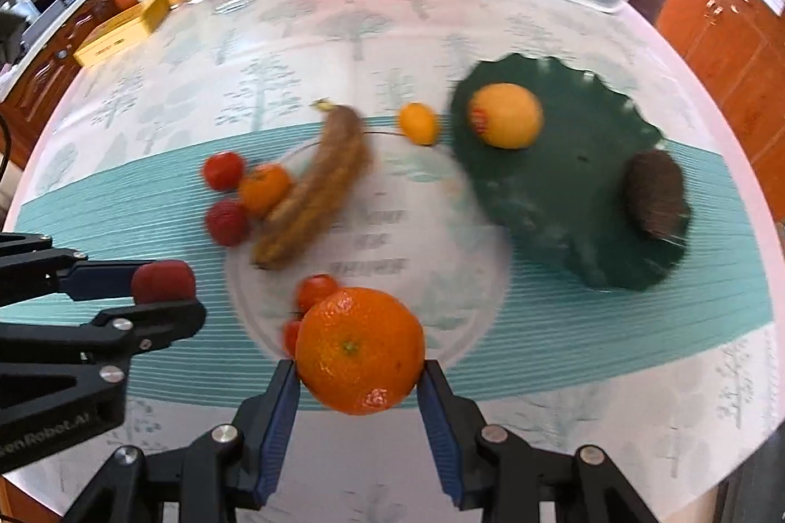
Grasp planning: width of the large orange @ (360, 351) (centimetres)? Approx. 4.3 centimetres
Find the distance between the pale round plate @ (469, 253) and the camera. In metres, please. Approx. 0.227 metres
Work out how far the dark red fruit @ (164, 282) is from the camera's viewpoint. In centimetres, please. Approx. 13.2 centimetres
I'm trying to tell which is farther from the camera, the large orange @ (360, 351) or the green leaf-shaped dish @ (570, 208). The green leaf-shaped dish
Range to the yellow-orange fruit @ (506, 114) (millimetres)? Approx. 204 millimetres
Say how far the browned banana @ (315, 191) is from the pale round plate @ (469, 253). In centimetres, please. Approx. 11.2 centimetres
